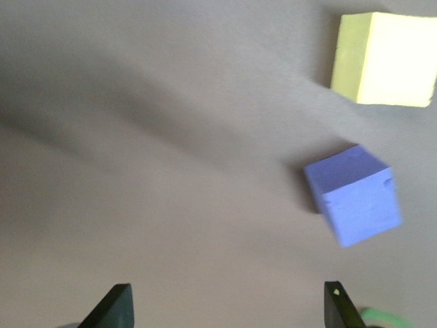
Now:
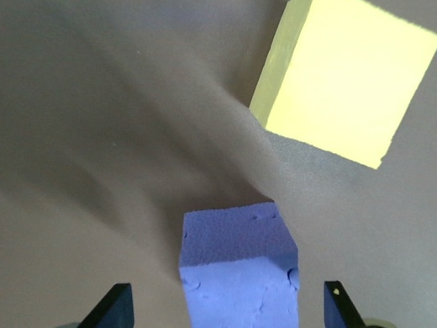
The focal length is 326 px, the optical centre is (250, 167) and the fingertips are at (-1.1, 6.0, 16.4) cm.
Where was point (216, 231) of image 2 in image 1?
[331, 171]
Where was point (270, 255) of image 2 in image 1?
[371, 175]
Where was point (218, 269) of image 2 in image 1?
[343, 190]
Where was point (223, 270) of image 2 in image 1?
[347, 190]
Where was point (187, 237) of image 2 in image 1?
[315, 178]
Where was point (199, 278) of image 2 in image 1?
[334, 198]
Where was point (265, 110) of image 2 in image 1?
[353, 92]
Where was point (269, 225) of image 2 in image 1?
[363, 159]
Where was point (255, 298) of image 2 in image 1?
[368, 202]
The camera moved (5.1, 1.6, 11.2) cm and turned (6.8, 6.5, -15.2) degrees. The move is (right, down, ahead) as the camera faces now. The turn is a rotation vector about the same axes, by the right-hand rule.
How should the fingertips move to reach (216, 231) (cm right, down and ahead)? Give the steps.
Match in image 1: (331, 171)
Lens distortion: small
Corrected for the turn = (331, 171) rotated by (-6.8, -6.5, 15.2) degrees = (285, 225)
Parallax in x = 285 - 216 = 69 px
Pixels from centre = 285 - 250 = 35 px
Depth = (focal length × move right - pixels from centre × move ahead) / parallax = (326 × 5.1 - 35 × 11.2) / 69 = (1662.6 - 392) / 69 = 1270.6 / 69 = 18.4 cm
Right of the camera = (x - centre x) × depth / focal length = (216 - 250) × 18.4 / 326 = -1.9 cm
Down from the camera = (y - centre y) × depth / focal length = (231 - 167) × 18.4 / 326 = 3.6 cm
Offset = (right, down, depth) - fingertips = (-1.9, 3.6, 18.4) - (-1.1, 6.0, 16.4) = (-0.8, -2.4, 2.0) cm
Between the fingers? no
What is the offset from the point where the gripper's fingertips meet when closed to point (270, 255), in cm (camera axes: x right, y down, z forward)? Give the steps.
Match in image 1: (371, 175)
Lens distortion: small
Corrected for the turn = (371, 175) rotated by (-6.8, -6.5, 15.2) degrees = (321, 239)
Parallax in x = 321 - 270 = 51 px
Pixels from centre = 321 - 250 = 71 px
Depth = (focal length × move right - pixels from centre × move ahead) / parallax = (326 × 5.1 - 71 × 11.2) / 51 = (1662.6 - 795.2) / 51 = 867.4 / 51 = 17.0 cm
Right of the camera = (x - centre x) × depth / focal length = (270 - 250) × 17.0 / 326 = 1.0 cm
Down from the camera = (y - centre y) × depth / focal length = (255 - 167) × 17.0 / 326 = 4.6 cm
Offset = (right, down, depth) - fingertips = (1.0, 4.6, 17.0) - (-1.1, 6.0, 16.4) = (2.1, -1.4, 0.6) cm
Between the fingers? maybe
